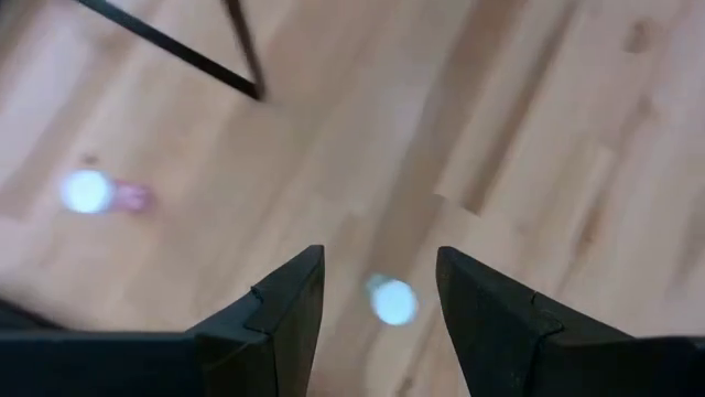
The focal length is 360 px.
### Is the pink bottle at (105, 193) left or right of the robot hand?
Left.

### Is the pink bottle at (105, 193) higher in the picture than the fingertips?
Yes.

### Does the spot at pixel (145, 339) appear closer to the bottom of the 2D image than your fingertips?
Yes.

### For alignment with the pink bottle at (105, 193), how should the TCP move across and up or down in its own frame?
Left: 18.9 centimetres / down: 2.6 centimetres.

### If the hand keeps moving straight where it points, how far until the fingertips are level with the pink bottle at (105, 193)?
14.2 centimetres.

